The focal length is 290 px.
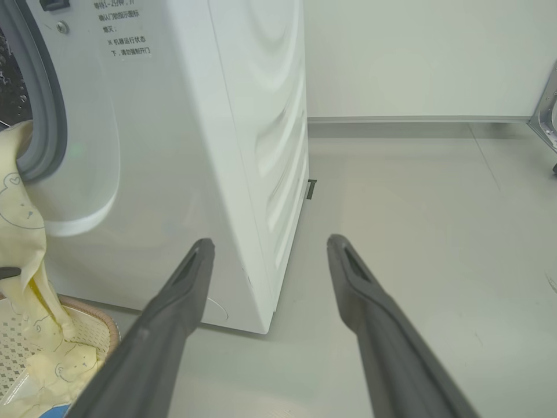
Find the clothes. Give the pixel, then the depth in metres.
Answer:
(11, 220), 0.312 metres

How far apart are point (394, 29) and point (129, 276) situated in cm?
71.5

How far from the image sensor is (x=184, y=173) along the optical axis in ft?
0.77

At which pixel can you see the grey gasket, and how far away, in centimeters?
(53, 111), 24.7 centimeters

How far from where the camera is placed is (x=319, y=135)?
0.87 m

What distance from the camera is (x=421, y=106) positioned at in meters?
0.73

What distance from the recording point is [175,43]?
0.17m

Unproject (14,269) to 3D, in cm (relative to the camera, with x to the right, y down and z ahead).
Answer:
(-32.5, 7.4, 32.9)

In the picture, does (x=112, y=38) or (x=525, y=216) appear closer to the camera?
(x=112, y=38)

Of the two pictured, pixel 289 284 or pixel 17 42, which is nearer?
pixel 17 42

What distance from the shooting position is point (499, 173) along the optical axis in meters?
0.68

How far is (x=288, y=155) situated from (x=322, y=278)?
22.9cm

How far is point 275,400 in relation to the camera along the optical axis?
38.2 centimetres

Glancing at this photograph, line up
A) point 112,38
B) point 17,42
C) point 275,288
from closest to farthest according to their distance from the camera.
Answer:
1. point 112,38
2. point 17,42
3. point 275,288

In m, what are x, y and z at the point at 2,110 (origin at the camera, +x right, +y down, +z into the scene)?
(-0.406, -0.145, 0.387)

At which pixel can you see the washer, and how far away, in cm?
[225, 146], 24.0 cm

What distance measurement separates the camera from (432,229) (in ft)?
1.91

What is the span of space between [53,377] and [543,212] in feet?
3.10

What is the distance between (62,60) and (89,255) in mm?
259

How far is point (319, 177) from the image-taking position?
739 millimetres
